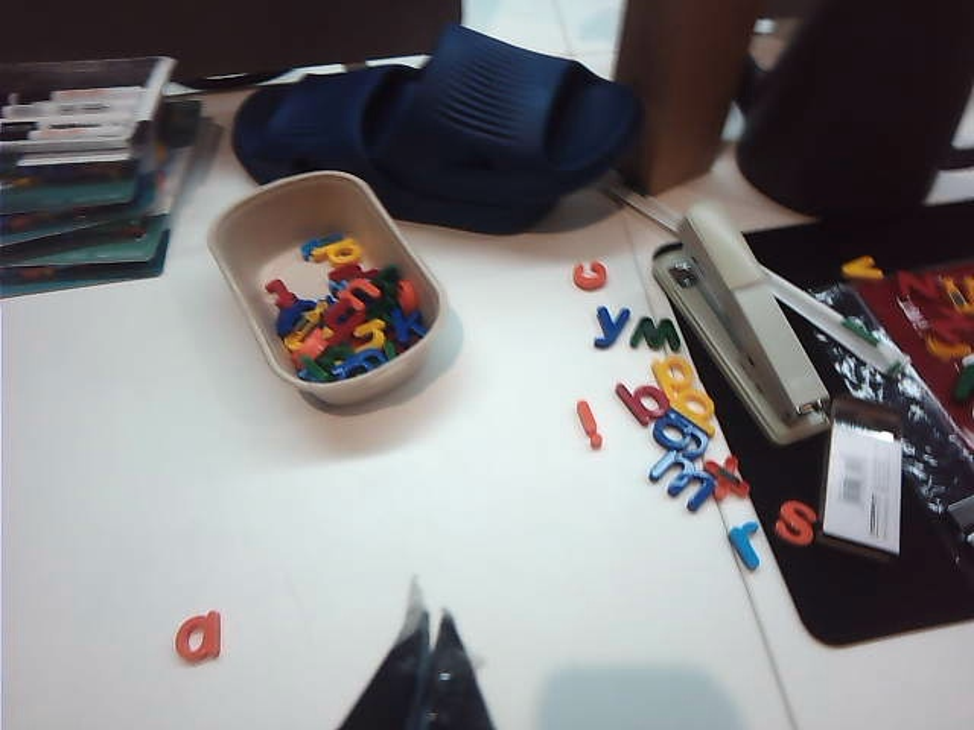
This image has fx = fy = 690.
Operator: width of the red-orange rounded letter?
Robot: 2.4 cm
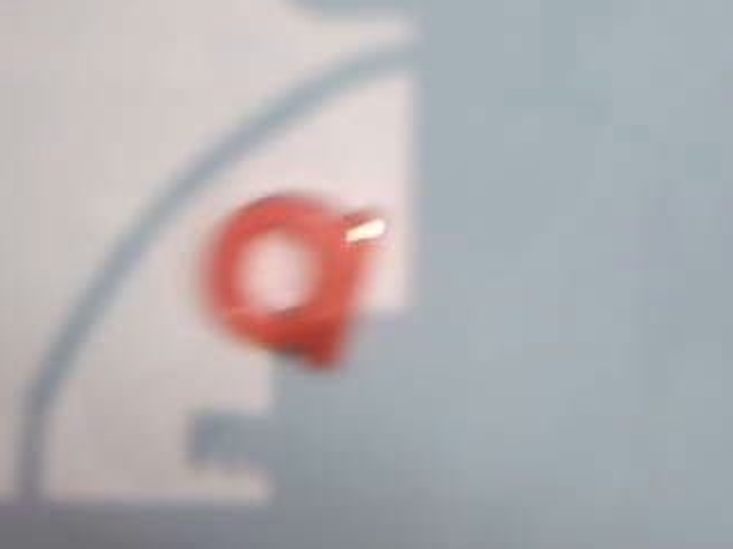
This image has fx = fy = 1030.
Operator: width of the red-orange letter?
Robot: 2.3 cm
